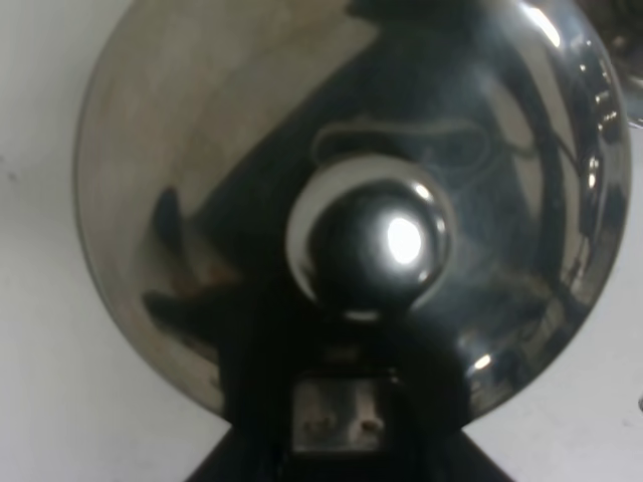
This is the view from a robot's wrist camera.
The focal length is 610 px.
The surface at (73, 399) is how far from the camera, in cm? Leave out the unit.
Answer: 20.8
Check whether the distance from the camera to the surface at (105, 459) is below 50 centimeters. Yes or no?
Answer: yes
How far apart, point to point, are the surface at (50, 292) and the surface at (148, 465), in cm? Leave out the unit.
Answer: 6.7
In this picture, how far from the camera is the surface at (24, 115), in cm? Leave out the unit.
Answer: 21.0
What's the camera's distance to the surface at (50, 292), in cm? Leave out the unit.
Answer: 20.9
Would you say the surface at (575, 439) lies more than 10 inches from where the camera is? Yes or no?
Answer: no
